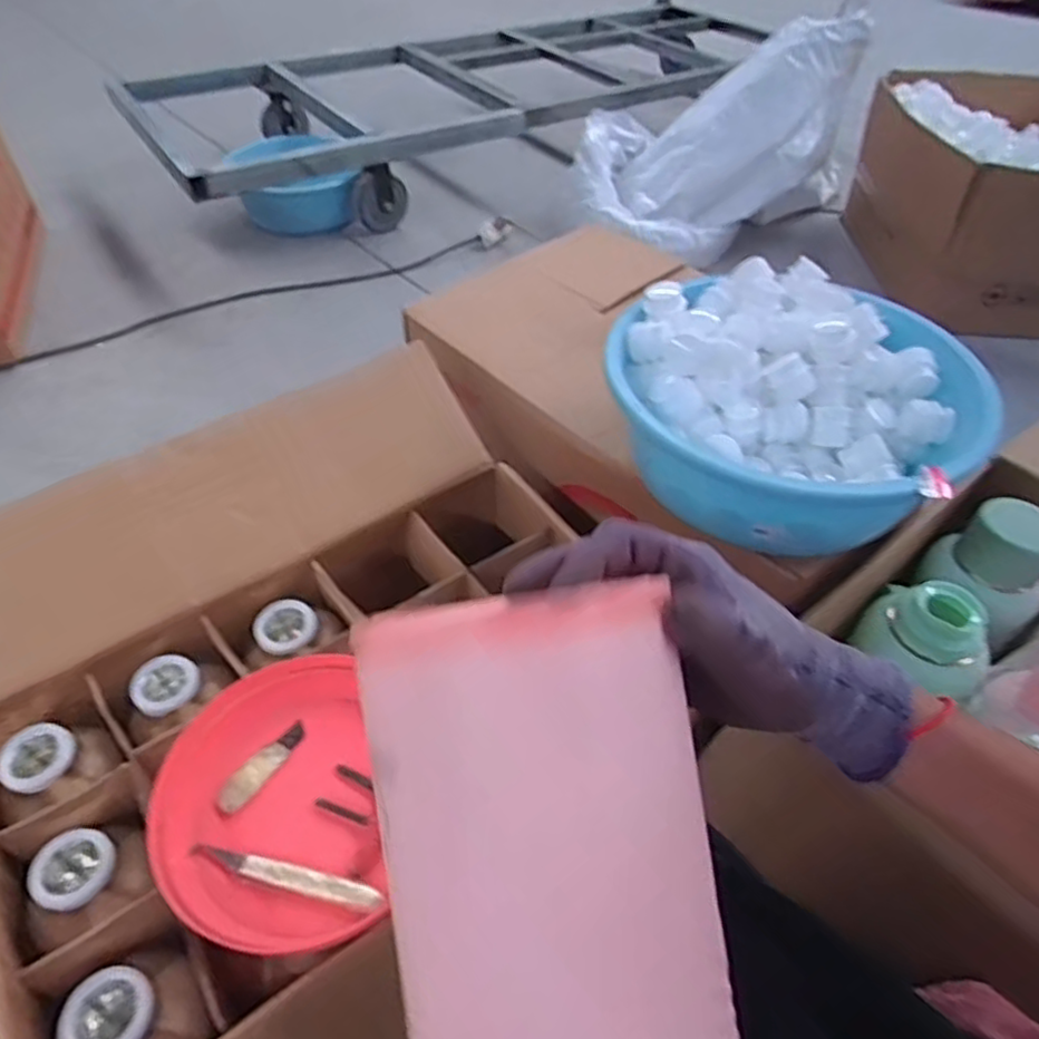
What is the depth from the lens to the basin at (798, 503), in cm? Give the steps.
Edge pixels: (619, 409), (1004, 409)
Actual size across the line of sight ≈ 39.3 cm
Apparent size = 1004 − 619 = 385 px
Focal length ≈ 730 px
Distance from the camera = focal length × actual size / apparent size = 730 × 39.3 / 385 = 74.5 cm
